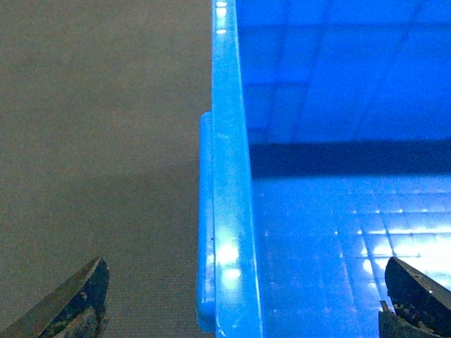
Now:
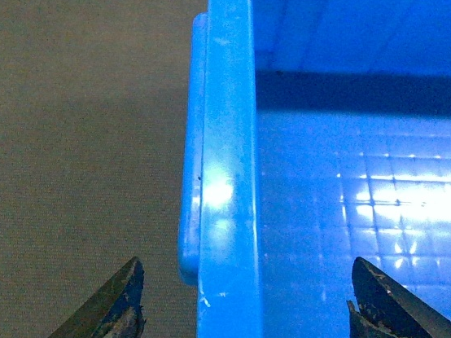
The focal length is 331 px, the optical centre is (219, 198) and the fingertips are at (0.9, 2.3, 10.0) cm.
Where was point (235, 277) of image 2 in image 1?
[243, 312]
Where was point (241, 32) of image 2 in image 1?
[237, 128]
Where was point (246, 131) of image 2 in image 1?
[245, 202]
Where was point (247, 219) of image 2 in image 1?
[250, 268]
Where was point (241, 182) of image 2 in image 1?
[244, 241]
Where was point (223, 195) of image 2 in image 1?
[231, 251]
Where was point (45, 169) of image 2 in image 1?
[70, 240]
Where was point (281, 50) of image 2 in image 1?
[274, 127]
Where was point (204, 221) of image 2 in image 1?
[218, 271]
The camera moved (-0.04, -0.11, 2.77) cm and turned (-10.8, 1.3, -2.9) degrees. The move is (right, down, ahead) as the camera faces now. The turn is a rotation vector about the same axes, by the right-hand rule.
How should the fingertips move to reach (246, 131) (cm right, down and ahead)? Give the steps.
Same point in image 1: (245, 202)
Lens distortion: small, but the parallax is too slight for a reliable depth
Depth by eye ≈ 8.8 cm
Right of the camera = (x - centre x) · depth / focal length = (246 - 219) · 8.8 / 331 = 0.7 cm
Down from the camera = (y - centre y) · depth / focal length = (131 - 198) · 8.8 / 331 = -1.8 cm
From the fingertips = (right, down, depth) - fingertips = (0.7, -1.8, 8.8) - (0.9, 2.3, 10.0) = (-0.2, -4.1, -1.2) cm
Would the fingertips close on that exact spot? no
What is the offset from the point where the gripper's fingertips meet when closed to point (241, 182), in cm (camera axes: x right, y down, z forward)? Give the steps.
Same point in image 1: (244, 241)
Lens distortion: small
Corrected for the turn = (244, 241) rotated by (10.8, -1.3, 2.9) degrees = (236, 179)
Disparity in x = 236 - 241 = -5 px, too small to triangulate
Depth by eye ≈ 8.3 cm
Right of the camera = (x - centre x) · depth / focal length = (241 - 219) · 8.3 / 331 = 0.6 cm
Down from the camera = (y - centre y) · depth / focal length = (182 - 198) · 8.3 / 331 = -0.4 cm
From the fingertips = (right, down, depth) - fingertips = (0.6, -0.4, 8.3) - (0.9, 2.3, 10.0) = (-0.3, -2.7, -1.7) cm
Would the fingertips close on that exact spot? no
